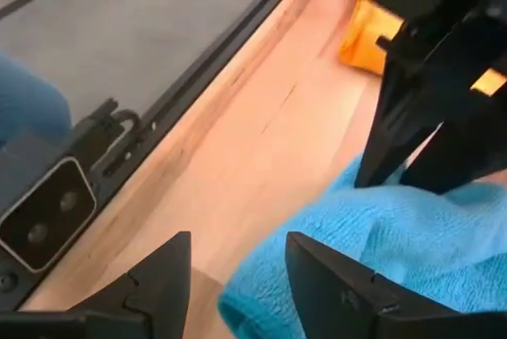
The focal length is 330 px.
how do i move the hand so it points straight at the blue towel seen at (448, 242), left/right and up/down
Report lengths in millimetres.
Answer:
106 millimetres right / 26 millimetres down
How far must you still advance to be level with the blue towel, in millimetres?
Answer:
43 millimetres
